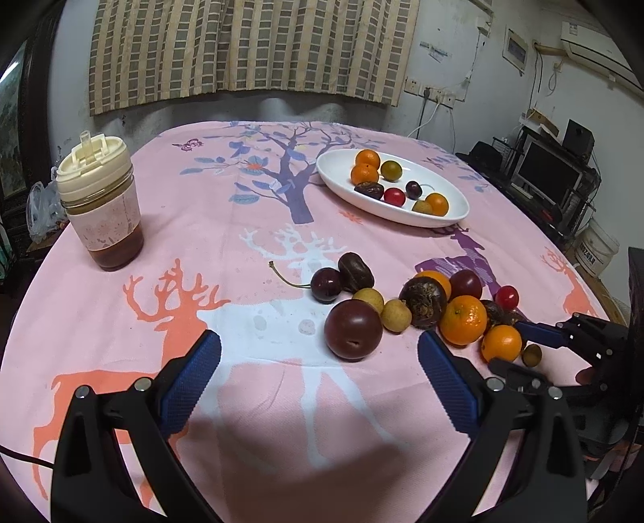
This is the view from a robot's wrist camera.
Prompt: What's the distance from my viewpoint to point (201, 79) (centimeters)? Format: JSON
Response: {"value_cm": 61.6}

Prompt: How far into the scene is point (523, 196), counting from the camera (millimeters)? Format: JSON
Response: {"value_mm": 881}

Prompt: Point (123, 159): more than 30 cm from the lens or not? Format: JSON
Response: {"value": false}

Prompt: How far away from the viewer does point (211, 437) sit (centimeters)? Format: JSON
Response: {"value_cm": 11.2}

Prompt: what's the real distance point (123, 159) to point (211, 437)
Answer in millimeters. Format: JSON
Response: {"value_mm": 228}

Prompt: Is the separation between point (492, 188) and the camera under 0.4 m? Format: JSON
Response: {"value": false}

